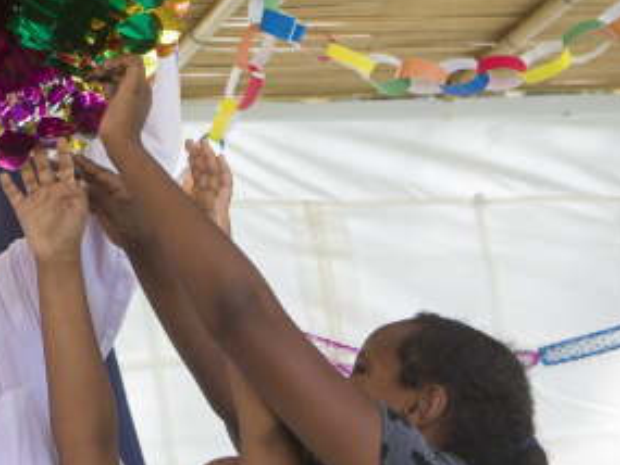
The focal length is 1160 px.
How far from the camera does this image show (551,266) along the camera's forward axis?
16.3ft

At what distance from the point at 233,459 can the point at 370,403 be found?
0.36 m

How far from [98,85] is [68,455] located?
0.54m

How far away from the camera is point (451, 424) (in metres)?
1.64

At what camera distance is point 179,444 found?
13.6 feet

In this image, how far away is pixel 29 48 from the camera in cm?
138

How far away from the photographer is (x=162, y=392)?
4.20 metres

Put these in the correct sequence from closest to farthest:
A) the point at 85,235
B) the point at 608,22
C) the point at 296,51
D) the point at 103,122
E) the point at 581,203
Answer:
the point at 103,122 → the point at 85,235 → the point at 608,22 → the point at 296,51 → the point at 581,203

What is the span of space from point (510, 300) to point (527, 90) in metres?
0.99

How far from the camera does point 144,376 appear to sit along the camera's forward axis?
4.20 metres

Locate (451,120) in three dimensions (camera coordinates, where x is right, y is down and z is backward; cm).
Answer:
(57, -46, -491)

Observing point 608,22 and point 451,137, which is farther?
point 451,137

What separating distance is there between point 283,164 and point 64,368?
2.93 meters

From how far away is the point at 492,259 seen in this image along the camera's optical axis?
16.0ft

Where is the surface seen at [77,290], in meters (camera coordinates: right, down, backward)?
(-0.34, 0.09, -1.70)

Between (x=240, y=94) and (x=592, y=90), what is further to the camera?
(x=592, y=90)

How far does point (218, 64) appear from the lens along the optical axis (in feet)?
14.3

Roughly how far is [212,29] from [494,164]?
5.07 feet

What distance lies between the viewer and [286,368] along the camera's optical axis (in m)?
1.39

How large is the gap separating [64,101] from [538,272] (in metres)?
3.66

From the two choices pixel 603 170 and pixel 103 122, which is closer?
pixel 103 122

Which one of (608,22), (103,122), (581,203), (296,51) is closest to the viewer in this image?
(103,122)

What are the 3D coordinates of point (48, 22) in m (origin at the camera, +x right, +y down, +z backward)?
(-0.31, -0.25, -1.37)
